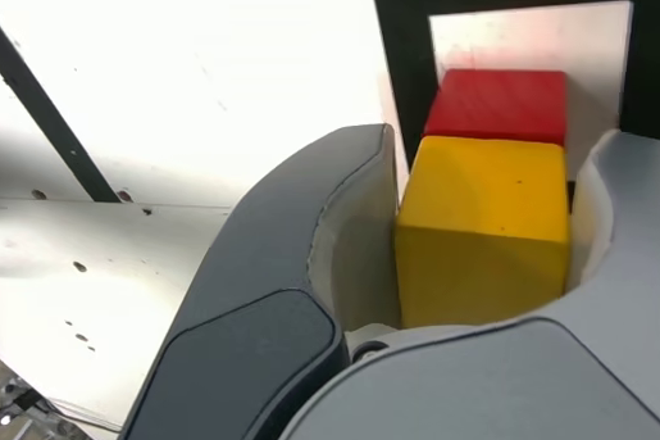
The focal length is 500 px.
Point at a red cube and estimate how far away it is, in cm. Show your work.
Location: (497, 104)
Edges: (434, 98), (566, 108)
Size in the image = sqrt((566 - 434)^2 + (108 - 98)^2) = 132 px
True size ≈ 3.9 cm
Depth = focal length * true size / size in the image = 500 * 3.9 / 132 = 14.8 cm
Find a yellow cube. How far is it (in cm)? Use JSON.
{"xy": [483, 232], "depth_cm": 11.1}
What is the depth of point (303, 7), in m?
0.175
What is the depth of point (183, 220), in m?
0.272
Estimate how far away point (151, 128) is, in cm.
23.2
